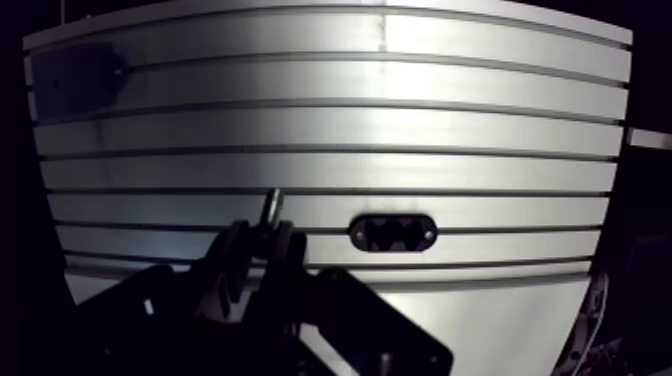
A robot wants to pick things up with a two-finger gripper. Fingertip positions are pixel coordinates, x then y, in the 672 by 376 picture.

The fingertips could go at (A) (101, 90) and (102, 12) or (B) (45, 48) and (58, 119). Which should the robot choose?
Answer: B

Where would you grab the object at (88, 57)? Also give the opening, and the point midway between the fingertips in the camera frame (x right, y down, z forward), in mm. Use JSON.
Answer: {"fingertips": [[75, 40], [83, 117]], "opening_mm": 90, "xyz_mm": [-283, -133, 344]}

